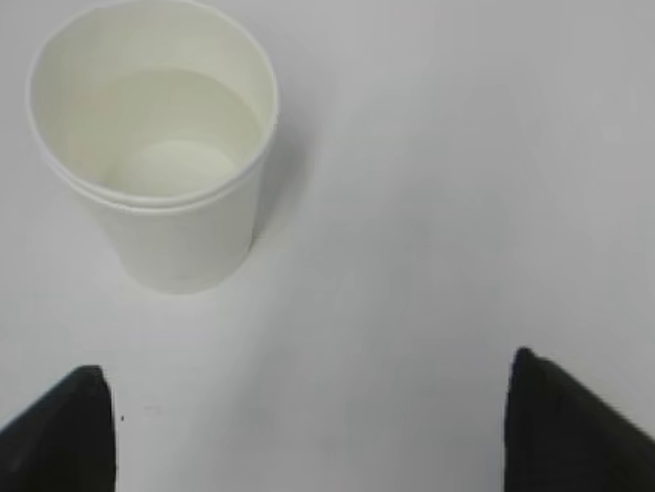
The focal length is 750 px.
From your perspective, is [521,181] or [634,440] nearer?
[634,440]

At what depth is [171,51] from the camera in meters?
0.254

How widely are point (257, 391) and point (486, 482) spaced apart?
87 millimetres

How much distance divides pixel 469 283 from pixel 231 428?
0.109 meters

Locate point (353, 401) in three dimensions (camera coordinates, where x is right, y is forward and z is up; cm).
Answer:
(1.0, 27.5, -5.7)

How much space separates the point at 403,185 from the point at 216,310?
0.316 ft

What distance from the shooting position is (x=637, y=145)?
0.336 m

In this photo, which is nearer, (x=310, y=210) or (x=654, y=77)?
(x=310, y=210)

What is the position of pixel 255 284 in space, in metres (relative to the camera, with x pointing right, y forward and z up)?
(-0.028, 0.295, -0.015)

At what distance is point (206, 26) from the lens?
0.242 metres

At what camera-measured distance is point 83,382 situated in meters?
0.107

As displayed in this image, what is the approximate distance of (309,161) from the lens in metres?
0.322

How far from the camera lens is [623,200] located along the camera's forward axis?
1.058 feet

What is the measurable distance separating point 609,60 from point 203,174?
0.201 m

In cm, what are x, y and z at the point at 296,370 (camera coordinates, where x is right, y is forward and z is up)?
(-1.1, 27.9, -4.6)

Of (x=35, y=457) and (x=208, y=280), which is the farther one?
(x=208, y=280)

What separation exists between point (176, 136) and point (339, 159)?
0.071 meters

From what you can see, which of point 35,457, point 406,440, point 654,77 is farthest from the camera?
point 654,77

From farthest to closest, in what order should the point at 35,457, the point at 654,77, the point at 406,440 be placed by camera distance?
the point at 654,77
the point at 406,440
the point at 35,457

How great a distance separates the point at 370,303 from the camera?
0.294 metres

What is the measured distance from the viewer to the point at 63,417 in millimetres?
99

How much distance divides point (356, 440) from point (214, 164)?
0.119 metres

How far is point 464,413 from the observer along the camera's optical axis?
27.6 cm
